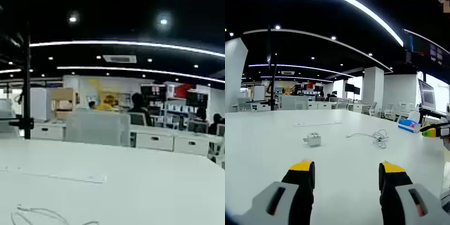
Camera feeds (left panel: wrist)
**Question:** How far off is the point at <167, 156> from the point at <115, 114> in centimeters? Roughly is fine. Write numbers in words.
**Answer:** Seventy-five centimetres.

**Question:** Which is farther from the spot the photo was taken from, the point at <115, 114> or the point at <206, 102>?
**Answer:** The point at <206, 102>.

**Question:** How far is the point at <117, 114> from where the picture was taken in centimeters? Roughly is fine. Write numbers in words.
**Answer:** One hundred seventy-three centimetres.

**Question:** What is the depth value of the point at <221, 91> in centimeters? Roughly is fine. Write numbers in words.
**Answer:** Six hundred sixty-six centimetres.

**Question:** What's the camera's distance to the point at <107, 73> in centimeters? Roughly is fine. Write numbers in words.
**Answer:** Six hundred three centimetres.

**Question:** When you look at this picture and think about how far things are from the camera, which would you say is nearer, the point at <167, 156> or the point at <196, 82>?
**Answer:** The point at <167, 156>.

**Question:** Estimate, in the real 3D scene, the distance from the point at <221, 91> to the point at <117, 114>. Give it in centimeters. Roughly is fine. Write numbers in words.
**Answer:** Five hundred ninety-eight centimetres.

